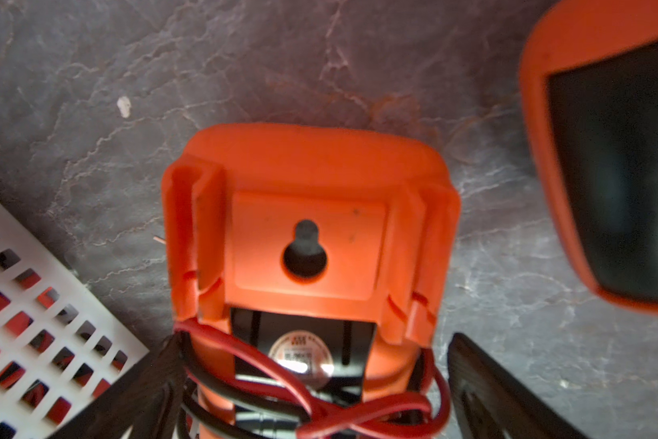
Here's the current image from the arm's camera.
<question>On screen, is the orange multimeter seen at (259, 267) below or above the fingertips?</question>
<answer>The orange multimeter seen at (259, 267) appears above the fingertips in the frame.</answer>
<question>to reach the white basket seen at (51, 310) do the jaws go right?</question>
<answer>no</answer>
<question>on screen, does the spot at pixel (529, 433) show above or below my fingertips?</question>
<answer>The spot at pixel (529, 433) appears below the fingertips in the image.</answer>
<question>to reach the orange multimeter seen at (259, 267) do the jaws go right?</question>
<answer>no</answer>
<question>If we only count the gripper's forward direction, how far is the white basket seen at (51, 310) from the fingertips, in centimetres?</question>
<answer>2.6 cm more.</answer>
